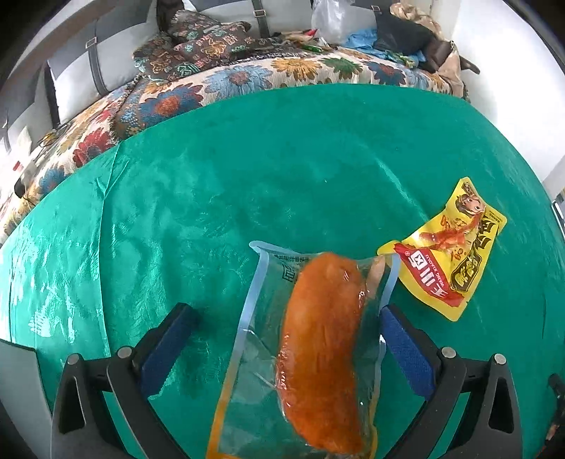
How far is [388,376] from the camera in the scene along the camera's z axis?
9.4 cm

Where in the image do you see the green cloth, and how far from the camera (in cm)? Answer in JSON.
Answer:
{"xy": [219, 197], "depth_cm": 14.3}

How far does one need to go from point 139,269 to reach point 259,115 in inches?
6.95

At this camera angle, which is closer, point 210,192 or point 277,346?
point 277,346

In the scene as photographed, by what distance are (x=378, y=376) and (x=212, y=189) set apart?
159 mm

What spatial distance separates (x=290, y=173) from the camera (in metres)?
0.153

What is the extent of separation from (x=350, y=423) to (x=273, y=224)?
0.393ft

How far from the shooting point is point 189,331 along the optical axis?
3.91 inches

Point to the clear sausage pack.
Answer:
[311,357]

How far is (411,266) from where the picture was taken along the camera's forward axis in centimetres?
11.4

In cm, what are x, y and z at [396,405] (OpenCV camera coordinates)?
(6.3, 9.3, 8.4)

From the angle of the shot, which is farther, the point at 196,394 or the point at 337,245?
the point at 337,245

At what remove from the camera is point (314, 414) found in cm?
7.2

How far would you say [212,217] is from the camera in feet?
0.447

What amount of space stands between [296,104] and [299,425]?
0.875 feet

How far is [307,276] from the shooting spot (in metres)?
0.103

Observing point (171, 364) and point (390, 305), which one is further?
point (390, 305)

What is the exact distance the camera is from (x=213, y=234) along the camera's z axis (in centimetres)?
13.1

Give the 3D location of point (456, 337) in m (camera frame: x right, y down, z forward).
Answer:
(0.114, 0.063, 0.100)
